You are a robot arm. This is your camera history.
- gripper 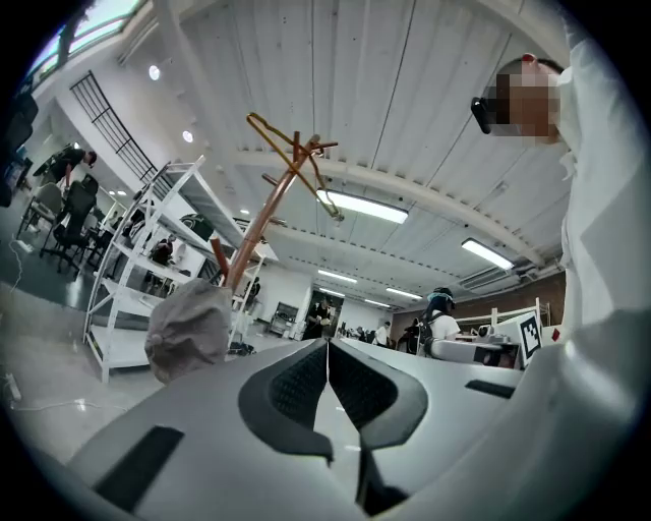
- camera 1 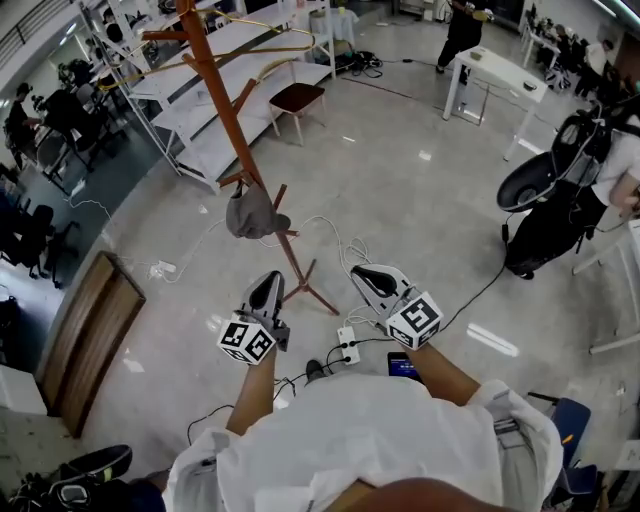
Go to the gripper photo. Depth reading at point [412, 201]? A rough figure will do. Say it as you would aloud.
One hundred eighty-nine centimetres
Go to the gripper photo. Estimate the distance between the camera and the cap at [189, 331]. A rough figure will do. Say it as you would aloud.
Sixteen centimetres
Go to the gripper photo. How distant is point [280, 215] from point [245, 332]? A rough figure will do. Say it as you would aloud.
Two hundred fifty-two centimetres
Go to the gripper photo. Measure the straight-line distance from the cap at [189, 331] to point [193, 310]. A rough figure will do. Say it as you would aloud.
Three centimetres
